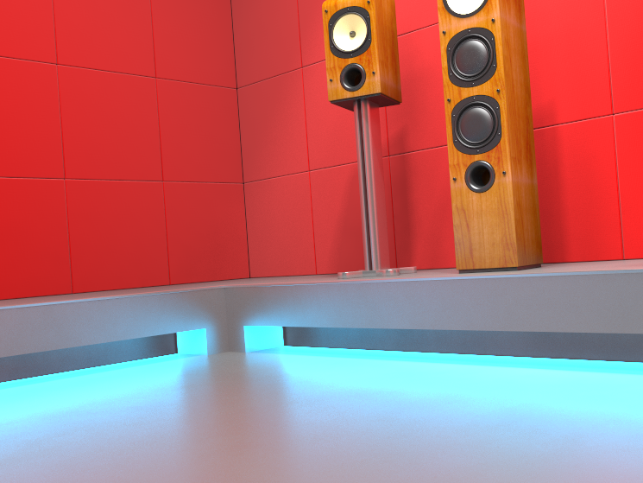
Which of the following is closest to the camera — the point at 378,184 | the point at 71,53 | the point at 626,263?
the point at 626,263

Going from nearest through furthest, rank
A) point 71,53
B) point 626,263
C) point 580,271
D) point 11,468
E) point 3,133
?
1. point 11,468
2. point 580,271
3. point 626,263
4. point 3,133
5. point 71,53

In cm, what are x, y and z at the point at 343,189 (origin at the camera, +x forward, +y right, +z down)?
(354, 10, -24)

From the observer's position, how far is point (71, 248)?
131 inches

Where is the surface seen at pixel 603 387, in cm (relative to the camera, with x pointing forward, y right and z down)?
(169, 63, 32)

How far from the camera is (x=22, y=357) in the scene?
100 inches

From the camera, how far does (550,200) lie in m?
2.81

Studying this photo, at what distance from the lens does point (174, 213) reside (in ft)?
12.2

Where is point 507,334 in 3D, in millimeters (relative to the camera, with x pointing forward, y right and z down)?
(2276, 553, 278)

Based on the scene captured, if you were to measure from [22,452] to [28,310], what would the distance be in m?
0.98

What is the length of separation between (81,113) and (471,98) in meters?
1.85

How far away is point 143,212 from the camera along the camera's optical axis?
360cm

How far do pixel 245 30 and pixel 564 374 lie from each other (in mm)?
2720

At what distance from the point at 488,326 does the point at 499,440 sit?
2.67 ft

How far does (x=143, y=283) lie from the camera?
358 cm

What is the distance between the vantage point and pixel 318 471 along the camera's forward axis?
1.18 m

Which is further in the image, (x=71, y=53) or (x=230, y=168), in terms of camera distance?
(x=230, y=168)

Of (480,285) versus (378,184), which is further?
(378,184)

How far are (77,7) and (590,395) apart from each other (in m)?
2.81

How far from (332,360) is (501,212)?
2.31 feet

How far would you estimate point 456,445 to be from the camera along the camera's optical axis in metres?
1.28

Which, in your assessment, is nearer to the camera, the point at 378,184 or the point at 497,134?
the point at 497,134

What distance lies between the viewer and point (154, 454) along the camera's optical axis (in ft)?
4.50
